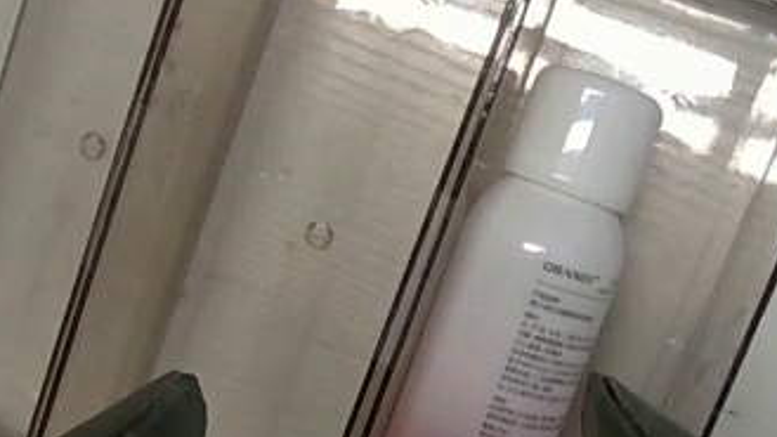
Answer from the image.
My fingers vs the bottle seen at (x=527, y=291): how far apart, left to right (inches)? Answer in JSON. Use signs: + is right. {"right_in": 1.2}
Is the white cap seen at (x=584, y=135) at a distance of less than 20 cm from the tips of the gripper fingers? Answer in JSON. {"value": true}
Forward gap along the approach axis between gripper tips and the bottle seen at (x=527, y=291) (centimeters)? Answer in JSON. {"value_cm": 6.6}
